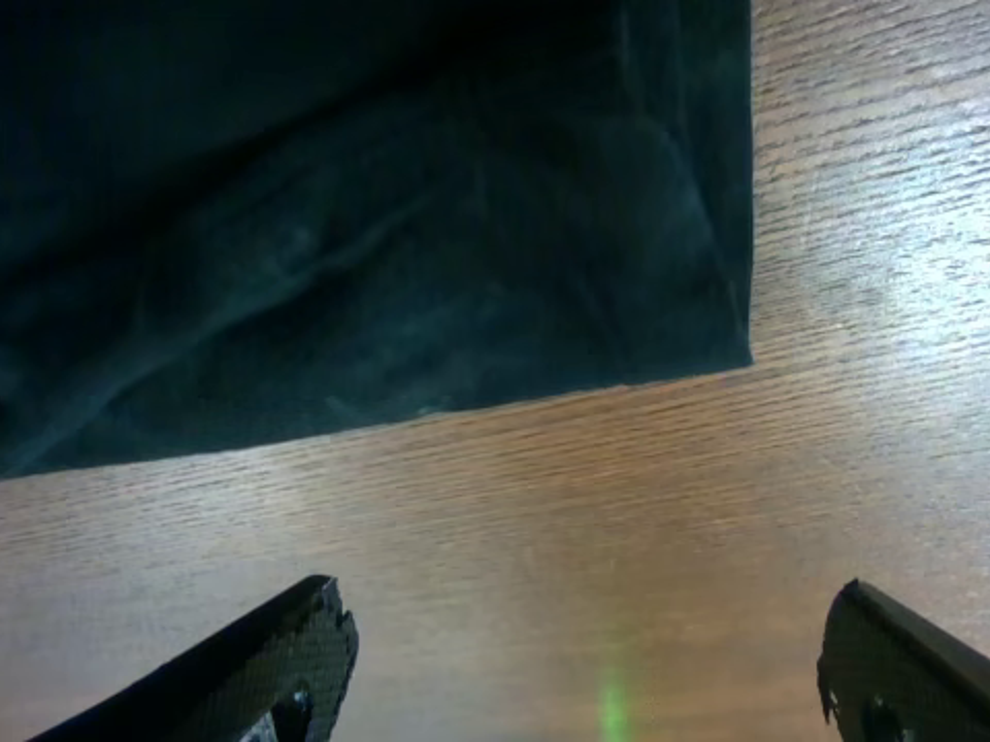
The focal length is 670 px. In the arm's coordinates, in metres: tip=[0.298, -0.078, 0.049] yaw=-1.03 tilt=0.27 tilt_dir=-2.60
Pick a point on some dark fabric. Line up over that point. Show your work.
Dark fabric: at (320, 215)
Where the gripper would land: (588, 389)
Offset right in the image ≈ -0.044 m
Offset up in the image ≈ 0.036 m
Image right, in the arm's axes = (cos(yaw), sin(yaw)) = (cos(-1.03), sin(-1.03)) = (0.515, -0.857)
Image up, in the arm's axes = (-sin(yaw), cos(yaw)) = (0.857, 0.515)
Move = offset right * image right + offset up * image up = -0.044 * (0.515, -0.857) + 0.036 * (0.857, 0.515) = (0.008, 0.056) m
Target = tip + move = (0.298, -0.078) + (0.008, 0.056) = (0.306, -0.022) m
Distance to move = sqrt(0.008^2 + 0.056^2) = 0.057 m
Lined up before the move (within 0.02 m)? 0.057 >= 0.02, so no
